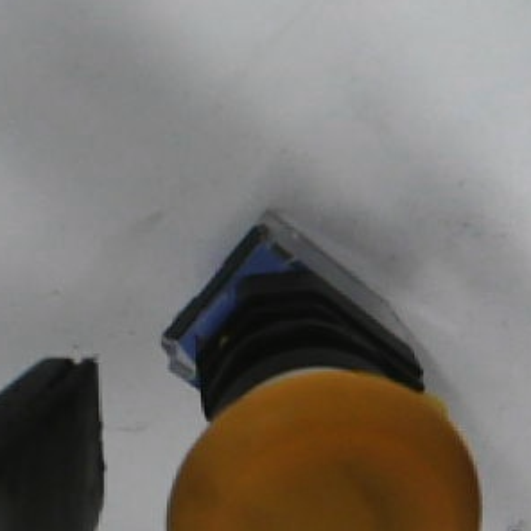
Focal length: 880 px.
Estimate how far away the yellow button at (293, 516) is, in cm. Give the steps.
Actual size ≈ 3.8 cm
Edge pixels: (169, 516), (479, 516)
Size in pixels = 479 - 169 = 310 px
Distance = focal length × actual size / size in pixels = 880 × 3.8 / 310 = 10.8 cm
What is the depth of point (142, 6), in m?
0.161
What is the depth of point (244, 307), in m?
0.147
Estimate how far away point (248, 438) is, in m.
0.103
